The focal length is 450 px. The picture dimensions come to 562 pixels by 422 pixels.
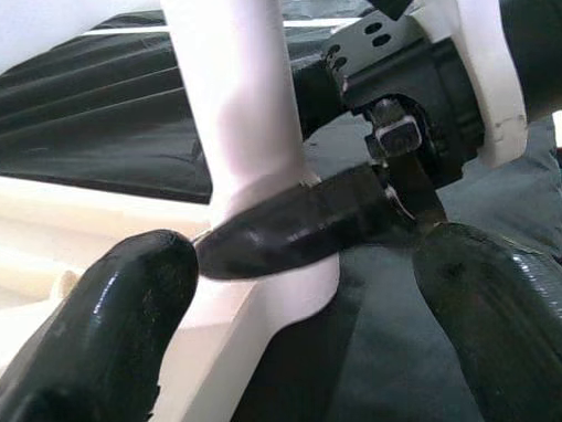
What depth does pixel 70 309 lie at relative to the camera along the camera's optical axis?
67 millimetres

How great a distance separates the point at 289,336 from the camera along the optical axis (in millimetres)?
219

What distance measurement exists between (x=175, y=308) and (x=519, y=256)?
0.204ft

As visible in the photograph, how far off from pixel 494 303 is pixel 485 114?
0.244 feet

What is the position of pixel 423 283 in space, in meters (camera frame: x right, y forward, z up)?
(0.032, 0.100, -0.016)

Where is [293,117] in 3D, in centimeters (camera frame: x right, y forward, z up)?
(0.4, 16.2, 3.3)

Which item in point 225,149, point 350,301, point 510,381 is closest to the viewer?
point 510,381

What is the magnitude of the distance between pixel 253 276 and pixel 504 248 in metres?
0.08

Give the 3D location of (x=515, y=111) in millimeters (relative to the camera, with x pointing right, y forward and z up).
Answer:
(66, 128, 28)

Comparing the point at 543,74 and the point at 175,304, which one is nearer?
the point at 175,304

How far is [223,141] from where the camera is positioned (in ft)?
0.53

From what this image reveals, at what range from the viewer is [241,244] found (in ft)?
0.45

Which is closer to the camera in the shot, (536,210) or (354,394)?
(354,394)

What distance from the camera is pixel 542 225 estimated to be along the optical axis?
10.59 inches

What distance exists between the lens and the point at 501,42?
4.69 inches

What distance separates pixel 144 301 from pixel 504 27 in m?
0.12

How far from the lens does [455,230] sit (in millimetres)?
91

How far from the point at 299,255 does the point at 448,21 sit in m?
0.08

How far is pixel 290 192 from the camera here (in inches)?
5.51

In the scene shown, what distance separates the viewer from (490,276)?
0.07m

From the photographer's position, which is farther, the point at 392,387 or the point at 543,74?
the point at 392,387

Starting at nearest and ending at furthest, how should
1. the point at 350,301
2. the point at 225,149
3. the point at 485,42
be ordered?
the point at 485,42 < the point at 225,149 < the point at 350,301

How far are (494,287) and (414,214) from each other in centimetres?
6.3
